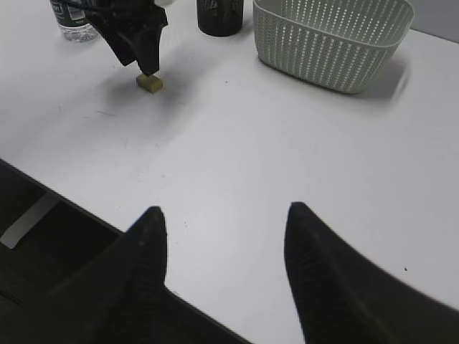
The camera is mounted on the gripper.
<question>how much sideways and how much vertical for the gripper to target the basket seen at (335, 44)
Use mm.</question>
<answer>Right by 140 mm and up by 21 mm.</answer>
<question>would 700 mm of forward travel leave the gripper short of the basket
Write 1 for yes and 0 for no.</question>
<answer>0</answer>
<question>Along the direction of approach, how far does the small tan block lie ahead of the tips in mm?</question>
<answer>388 mm.</answer>
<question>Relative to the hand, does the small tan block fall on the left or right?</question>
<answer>Left.</answer>
